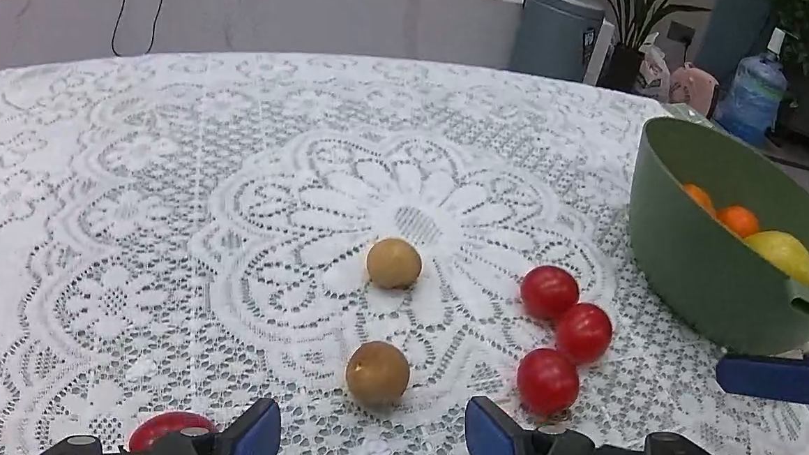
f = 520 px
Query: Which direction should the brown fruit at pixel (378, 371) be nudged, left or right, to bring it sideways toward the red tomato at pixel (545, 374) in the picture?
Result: Right.
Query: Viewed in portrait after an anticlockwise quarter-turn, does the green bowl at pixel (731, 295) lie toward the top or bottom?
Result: Top.
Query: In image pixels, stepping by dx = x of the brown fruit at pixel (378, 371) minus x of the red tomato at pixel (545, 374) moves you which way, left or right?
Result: Left.
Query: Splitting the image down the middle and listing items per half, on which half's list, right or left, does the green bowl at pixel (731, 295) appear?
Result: Right.
